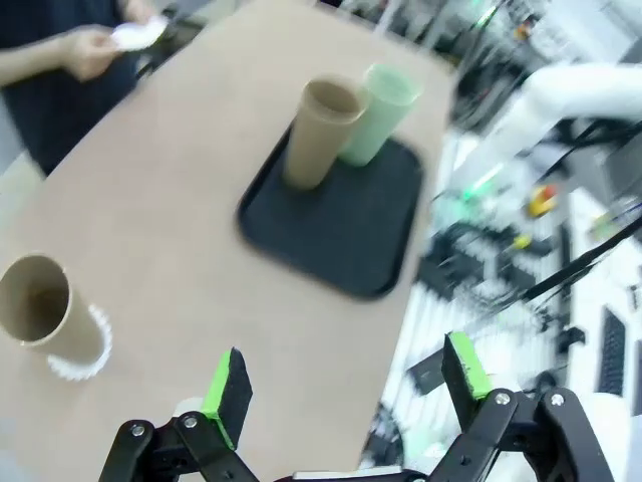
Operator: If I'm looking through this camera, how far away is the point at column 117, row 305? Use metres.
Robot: About 0.413 metres.
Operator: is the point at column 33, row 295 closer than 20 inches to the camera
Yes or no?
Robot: Yes.
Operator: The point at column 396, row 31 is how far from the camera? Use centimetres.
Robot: About 226.9 centimetres.
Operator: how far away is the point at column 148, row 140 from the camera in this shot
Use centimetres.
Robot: About 54.1 centimetres.
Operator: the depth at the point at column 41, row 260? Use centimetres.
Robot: About 26.7 centimetres.
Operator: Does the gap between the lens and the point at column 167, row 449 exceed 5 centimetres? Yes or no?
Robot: Yes.
